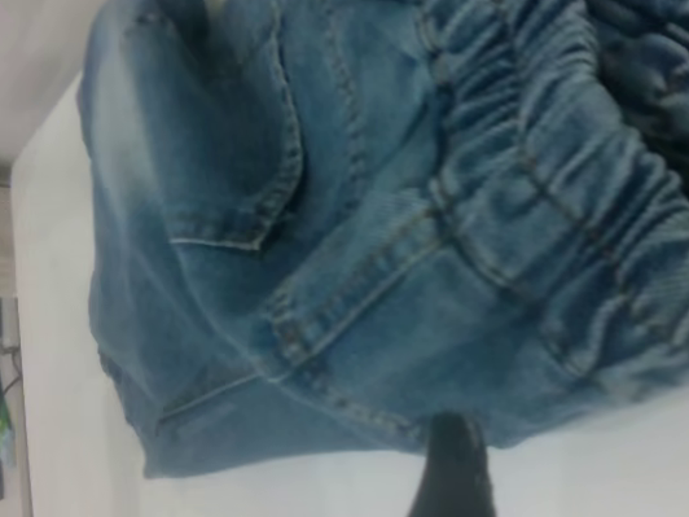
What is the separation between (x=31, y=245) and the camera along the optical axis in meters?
0.821

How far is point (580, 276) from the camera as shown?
0.153 m

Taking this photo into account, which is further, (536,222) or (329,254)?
(329,254)

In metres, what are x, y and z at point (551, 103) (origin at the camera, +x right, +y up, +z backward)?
(0.042, 0.031, -0.159)

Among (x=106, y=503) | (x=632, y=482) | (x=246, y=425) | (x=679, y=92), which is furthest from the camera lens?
(x=106, y=503)

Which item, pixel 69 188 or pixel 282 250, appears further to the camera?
pixel 69 188

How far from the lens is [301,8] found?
0.292m

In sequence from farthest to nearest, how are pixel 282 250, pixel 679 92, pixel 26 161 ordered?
1. pixel 26 161
2. pixel 282 250
3. pixel 679 92

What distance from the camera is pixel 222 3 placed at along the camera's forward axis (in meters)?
0.395

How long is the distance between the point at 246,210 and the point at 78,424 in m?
0.473

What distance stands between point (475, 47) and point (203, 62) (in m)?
0.205

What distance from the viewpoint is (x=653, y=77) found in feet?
0.519

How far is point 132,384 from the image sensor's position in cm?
49.3

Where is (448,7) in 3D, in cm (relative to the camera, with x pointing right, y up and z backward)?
(2.7, 6.6, -20.7)

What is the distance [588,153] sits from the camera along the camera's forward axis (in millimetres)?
149

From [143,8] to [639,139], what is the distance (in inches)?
11.37

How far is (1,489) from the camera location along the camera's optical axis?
189.6cm

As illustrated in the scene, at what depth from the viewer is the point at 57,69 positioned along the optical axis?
0.747 meters

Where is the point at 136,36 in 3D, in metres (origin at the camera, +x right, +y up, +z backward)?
(-0.094, 0.101, -0.363)

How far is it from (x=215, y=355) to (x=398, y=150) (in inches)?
6.50

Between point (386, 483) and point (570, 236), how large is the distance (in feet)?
0.531

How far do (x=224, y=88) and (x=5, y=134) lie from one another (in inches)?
25.46
